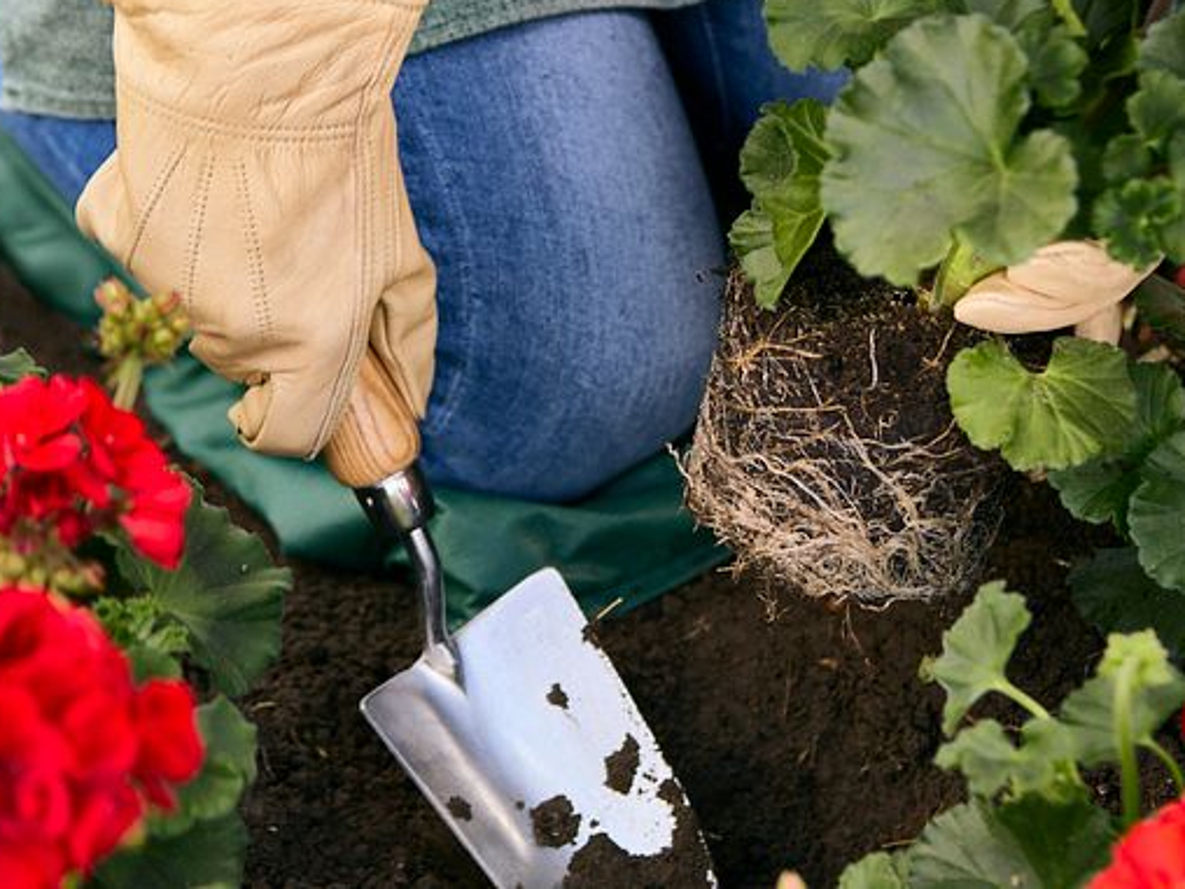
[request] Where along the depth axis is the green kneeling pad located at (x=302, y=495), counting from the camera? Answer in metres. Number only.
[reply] 1.272
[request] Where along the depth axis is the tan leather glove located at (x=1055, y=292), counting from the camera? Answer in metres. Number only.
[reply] 0.963
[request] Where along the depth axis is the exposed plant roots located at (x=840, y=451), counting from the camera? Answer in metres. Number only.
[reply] 1.043
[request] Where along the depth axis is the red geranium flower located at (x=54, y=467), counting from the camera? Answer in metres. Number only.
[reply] 0.795
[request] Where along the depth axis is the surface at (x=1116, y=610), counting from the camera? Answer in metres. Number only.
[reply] 1.016
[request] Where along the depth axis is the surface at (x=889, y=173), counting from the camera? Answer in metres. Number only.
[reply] 0.868
